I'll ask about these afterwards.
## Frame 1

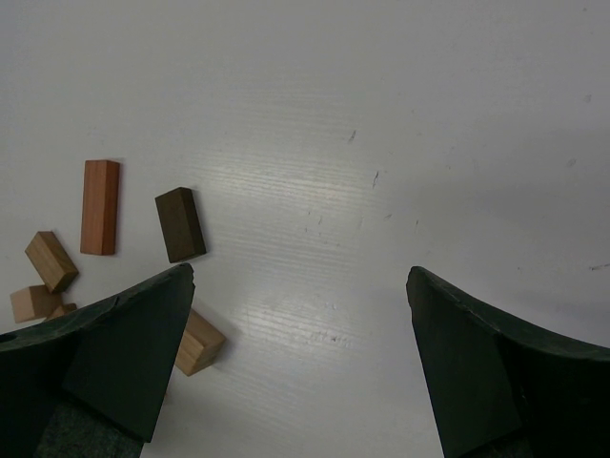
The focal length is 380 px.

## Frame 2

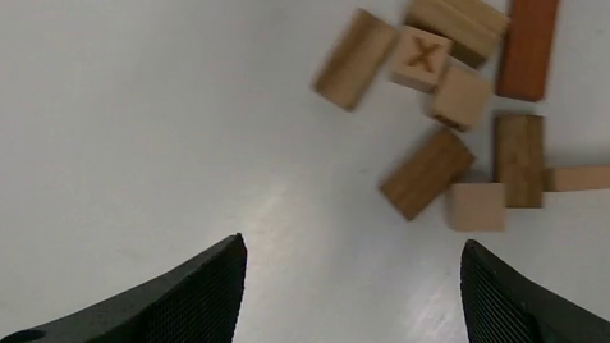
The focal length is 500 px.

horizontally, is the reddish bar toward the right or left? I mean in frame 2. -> right
